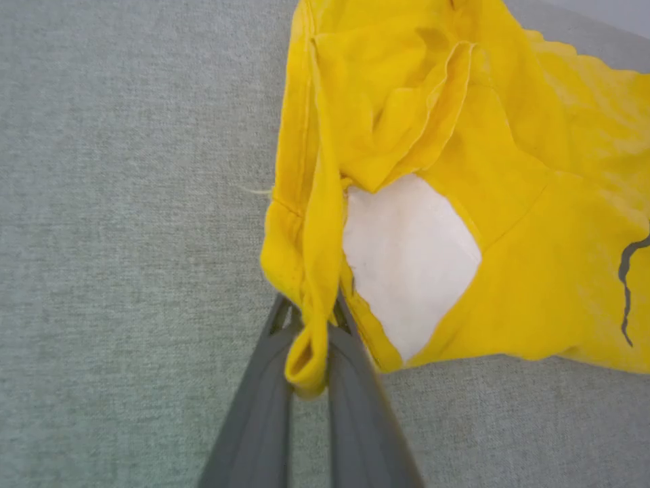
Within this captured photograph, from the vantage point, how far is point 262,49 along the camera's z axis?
0.173 metres

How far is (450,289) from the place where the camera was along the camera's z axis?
129 mm

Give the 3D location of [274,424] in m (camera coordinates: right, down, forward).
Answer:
(-0.009, 0.032, 0.059)

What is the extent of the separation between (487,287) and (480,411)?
0.050m

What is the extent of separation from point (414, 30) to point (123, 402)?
20.2 cm

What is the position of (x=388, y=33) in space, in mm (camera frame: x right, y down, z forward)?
(31, -105, 162)

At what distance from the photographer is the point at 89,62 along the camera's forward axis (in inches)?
5.73

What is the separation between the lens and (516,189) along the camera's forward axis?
15.6 cm

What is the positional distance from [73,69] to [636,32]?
0.528 m

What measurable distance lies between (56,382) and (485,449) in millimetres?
156

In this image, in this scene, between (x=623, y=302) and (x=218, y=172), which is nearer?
(x=218, y=172)

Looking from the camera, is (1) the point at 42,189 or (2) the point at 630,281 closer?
(1) the point at 42,189

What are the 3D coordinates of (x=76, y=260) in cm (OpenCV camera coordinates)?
(-8.6, 0.6, 11.3)

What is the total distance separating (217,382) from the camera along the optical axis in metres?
0.113

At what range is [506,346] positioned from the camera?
13.2 centimetres

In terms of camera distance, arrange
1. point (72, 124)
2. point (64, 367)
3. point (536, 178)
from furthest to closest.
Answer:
point (536, 178) > point (72, 124) > point (64, 367)

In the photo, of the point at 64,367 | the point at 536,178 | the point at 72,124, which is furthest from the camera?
the point at 536,178

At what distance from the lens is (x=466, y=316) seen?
0.430 ft

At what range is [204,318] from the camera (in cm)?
11.7

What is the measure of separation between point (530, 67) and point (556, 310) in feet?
0.431

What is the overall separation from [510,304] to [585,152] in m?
0.119

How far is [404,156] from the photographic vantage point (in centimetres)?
13.8

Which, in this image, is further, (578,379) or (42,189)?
(578,379)
